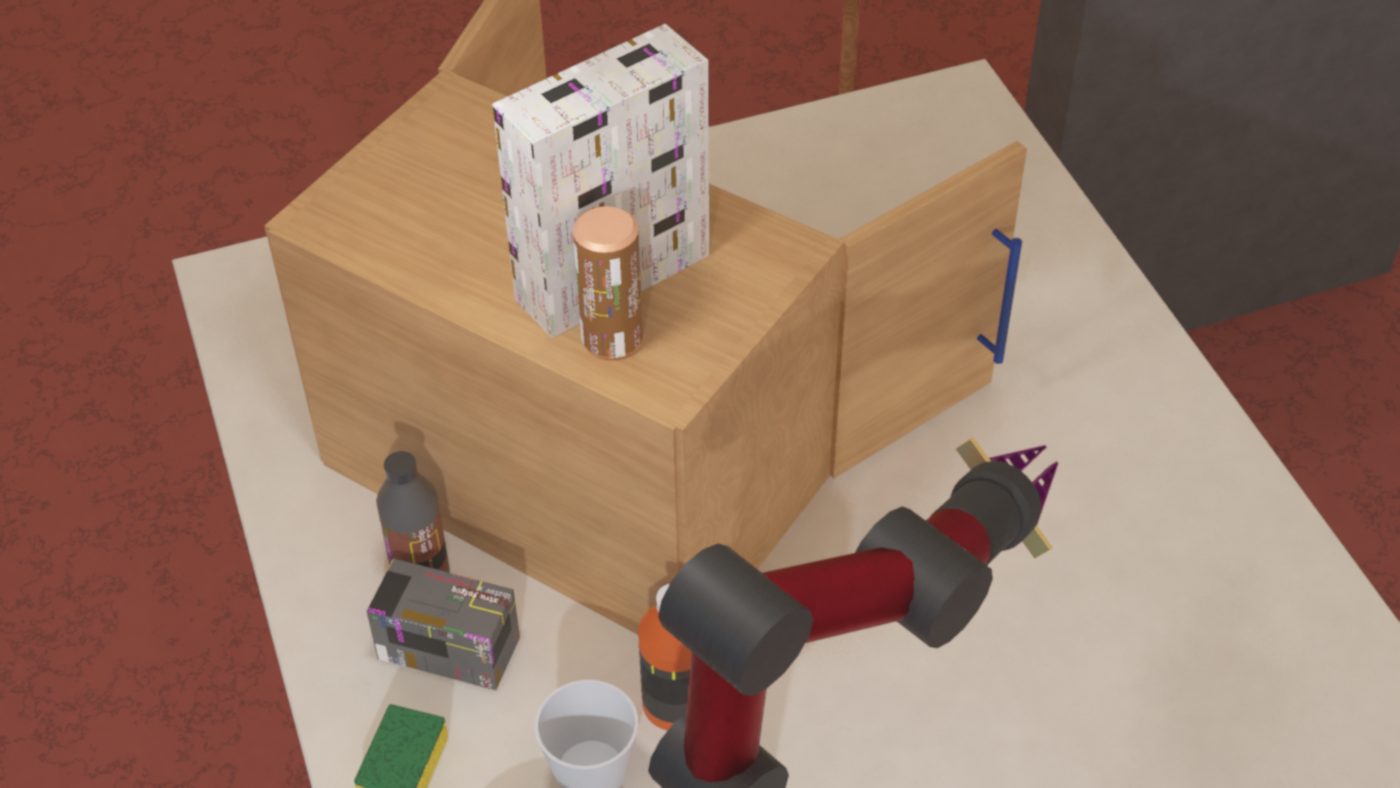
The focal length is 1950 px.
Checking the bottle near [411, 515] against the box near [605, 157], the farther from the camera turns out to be the bottle.
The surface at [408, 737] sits 5.8 feet from the camera.
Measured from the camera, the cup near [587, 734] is 5.9 feet away.
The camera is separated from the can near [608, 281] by 5.2 feet.
